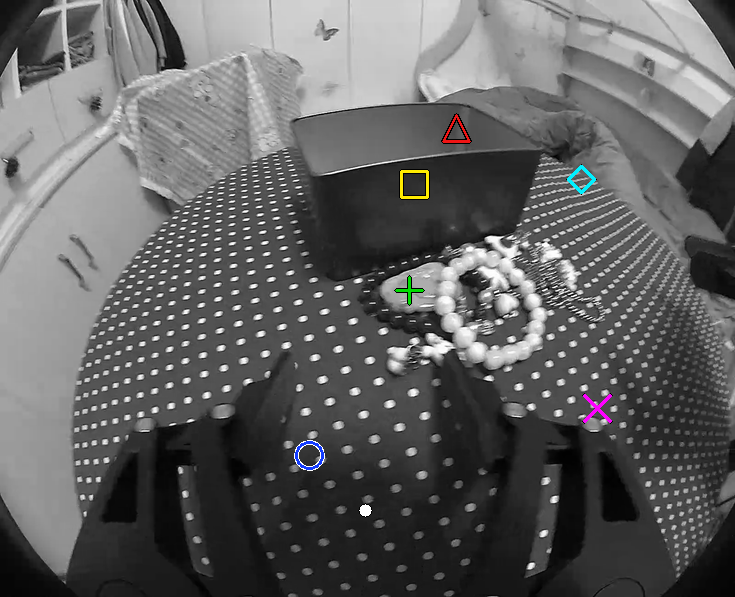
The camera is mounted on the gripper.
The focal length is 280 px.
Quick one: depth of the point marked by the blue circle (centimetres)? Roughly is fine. 10 centimetres.
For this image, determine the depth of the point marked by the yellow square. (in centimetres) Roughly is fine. 13 centimetres.
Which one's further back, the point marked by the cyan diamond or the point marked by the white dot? The point marked by the cyan diamond.
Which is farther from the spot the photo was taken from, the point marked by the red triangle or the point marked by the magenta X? The point marked by the red triangle.
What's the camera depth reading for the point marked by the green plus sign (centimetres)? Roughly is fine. 14 centimetres.
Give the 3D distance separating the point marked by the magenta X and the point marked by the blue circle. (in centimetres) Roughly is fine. 14 centimetres.
